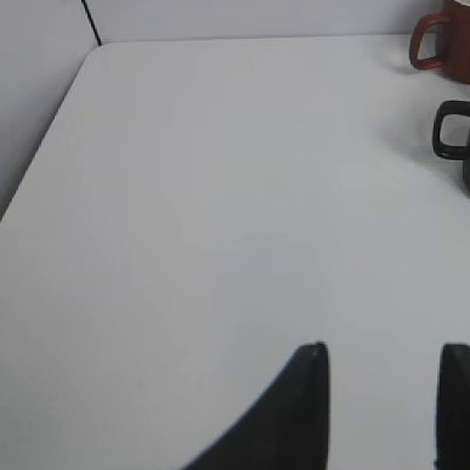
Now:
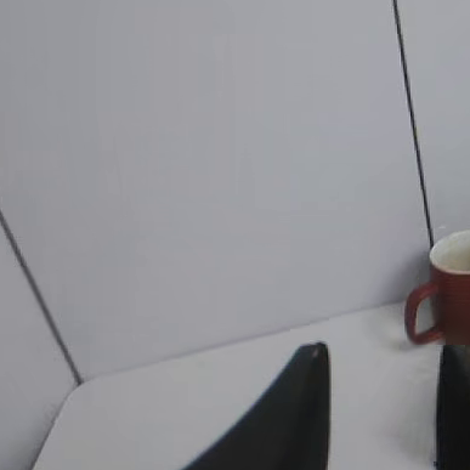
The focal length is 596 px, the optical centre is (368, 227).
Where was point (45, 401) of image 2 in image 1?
[69, 53]
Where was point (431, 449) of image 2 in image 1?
[413, 151]
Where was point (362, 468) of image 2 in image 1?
[353, 154]
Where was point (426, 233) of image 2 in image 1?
out of view
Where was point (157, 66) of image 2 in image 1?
out of view
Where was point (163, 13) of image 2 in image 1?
out of view
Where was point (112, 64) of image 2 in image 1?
out of view
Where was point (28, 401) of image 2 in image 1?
[55, 48]
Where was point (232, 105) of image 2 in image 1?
out of view
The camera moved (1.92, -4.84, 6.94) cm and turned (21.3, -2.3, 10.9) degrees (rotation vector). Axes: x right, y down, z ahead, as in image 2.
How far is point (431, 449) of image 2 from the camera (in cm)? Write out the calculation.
In image 1: (413, 151)
Lens distortion: small
Corrected for the turn = (413, 151) rotated by (-21.3, 2.3, -10.9) degrees = (444, 365)
Shift in y = 365 - 449 = -84 px
Pixels from centre = 365 - 227 = 138 px
Depth = (focal length * move down - pixels from centre * move ahead) / shift = (596 * (-4.84) - 138 * 6.94) / (-84) = (-2884.64 - 957.72) / (-84) = -3842.36 / (-84) = 45.7 cm
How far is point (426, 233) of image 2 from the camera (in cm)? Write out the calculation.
In image 1: out of view, so can't triangulate
Depth ≈ 63.1 cm
